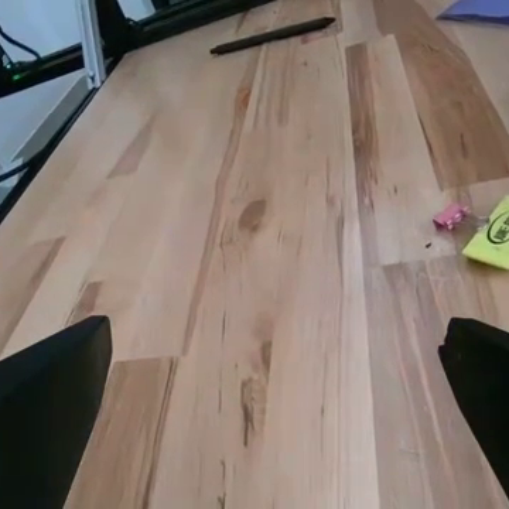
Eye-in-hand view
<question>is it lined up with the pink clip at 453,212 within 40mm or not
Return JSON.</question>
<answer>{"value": false}</answer>
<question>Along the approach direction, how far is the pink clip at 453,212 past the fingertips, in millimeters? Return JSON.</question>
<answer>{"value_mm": 128}</answer>
